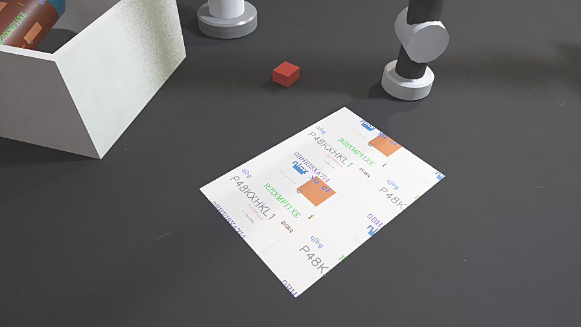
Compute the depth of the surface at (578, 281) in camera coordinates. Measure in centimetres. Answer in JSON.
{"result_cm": 48.1}
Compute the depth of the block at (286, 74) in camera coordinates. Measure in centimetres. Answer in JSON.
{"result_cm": 72.3}
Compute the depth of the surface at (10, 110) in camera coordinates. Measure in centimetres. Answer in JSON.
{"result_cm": 56.9}
